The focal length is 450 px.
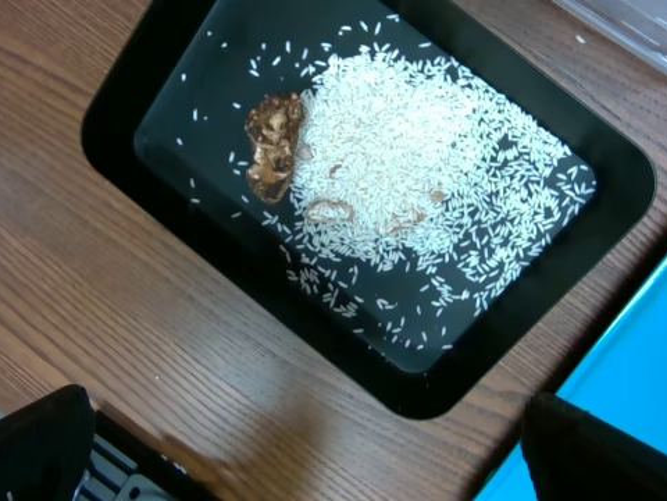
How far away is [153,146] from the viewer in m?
0.29

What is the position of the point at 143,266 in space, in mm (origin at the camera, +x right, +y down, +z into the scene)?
(-133, 11, 310)

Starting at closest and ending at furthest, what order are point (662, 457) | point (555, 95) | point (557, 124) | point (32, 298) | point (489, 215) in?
1. point (662, 457)
2. point (555, 95)
3. point (557, 124)
4. point (489, 215)
5. point (32, 298)

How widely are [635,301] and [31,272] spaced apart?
401mm

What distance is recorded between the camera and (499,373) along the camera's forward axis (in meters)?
0.29

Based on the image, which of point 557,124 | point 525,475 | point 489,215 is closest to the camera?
point 557,124

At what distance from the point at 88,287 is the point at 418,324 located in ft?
0.77

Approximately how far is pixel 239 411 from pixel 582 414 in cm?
27.8

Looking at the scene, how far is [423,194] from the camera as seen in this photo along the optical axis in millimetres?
272

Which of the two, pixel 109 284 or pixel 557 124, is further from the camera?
pixel 109 284

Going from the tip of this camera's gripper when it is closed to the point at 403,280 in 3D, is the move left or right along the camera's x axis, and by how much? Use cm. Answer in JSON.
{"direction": "right", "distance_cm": 4.9}

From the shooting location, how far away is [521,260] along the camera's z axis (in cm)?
27.4

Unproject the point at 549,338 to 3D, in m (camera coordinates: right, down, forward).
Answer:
(0.132, 0.054, 0.283)

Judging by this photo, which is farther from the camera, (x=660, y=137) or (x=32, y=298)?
(x=32, y=298)

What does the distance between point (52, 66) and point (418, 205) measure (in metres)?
0.26

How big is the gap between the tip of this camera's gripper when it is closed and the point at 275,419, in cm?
24.2

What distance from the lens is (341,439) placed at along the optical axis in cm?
31.4

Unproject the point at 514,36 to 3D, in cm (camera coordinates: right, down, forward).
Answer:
(10.1, -11.9, 25.5)

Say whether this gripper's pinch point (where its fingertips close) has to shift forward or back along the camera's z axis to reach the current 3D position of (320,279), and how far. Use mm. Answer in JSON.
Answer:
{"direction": "forward", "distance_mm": 196}

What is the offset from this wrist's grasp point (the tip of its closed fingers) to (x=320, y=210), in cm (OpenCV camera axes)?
(-0.3, -5.9, 18.6)

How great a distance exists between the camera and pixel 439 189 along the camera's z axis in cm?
27.1

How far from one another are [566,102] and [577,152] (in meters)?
0.04

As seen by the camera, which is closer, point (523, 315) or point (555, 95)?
point (555, 95)

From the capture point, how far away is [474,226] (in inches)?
10.73

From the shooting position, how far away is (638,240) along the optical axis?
0.873 ft

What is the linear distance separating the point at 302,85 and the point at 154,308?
0.18 meters

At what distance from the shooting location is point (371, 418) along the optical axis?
30.8 cm
